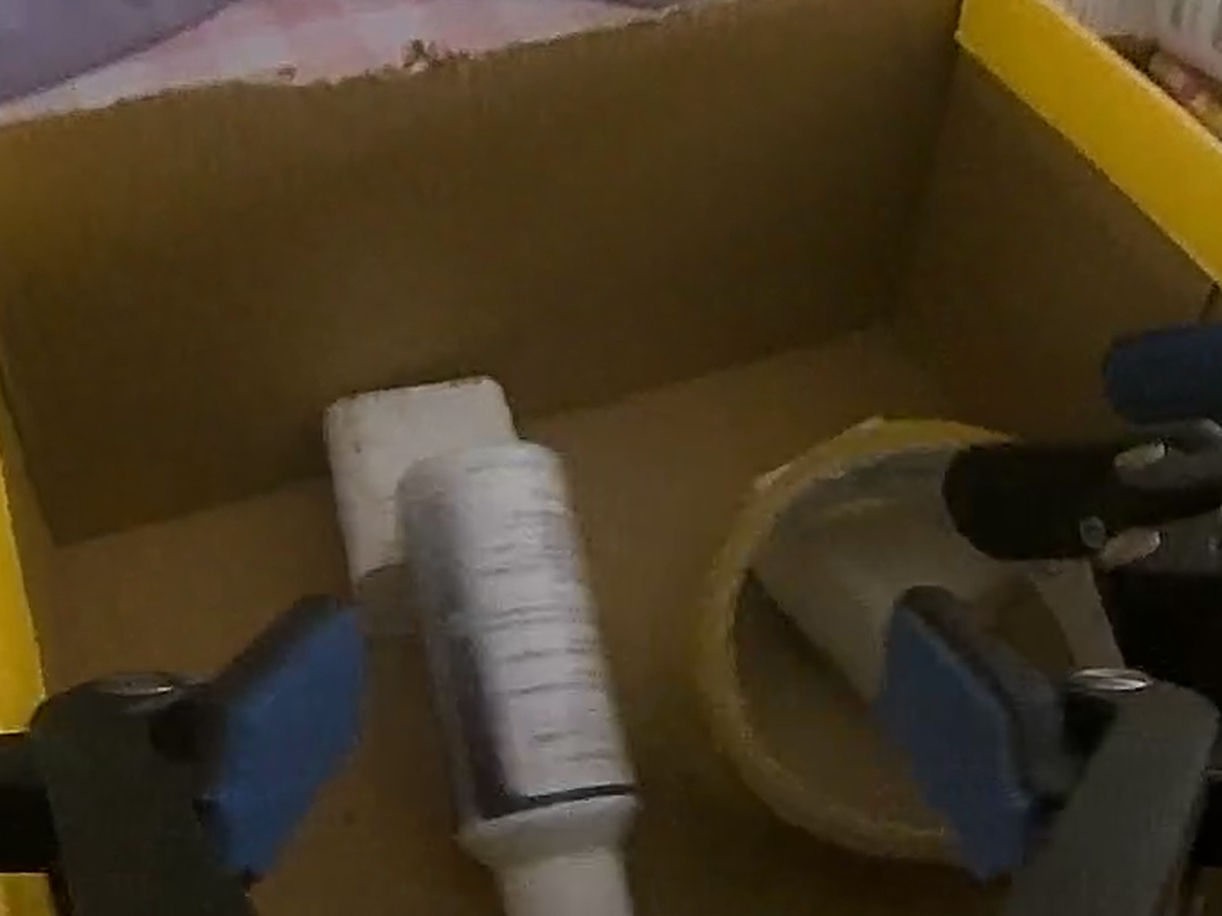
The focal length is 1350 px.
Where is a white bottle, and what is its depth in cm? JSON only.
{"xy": [539, 763], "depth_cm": 22.9}
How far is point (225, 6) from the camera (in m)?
0.488
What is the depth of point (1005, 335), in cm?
32.8
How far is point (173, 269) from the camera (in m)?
0.262
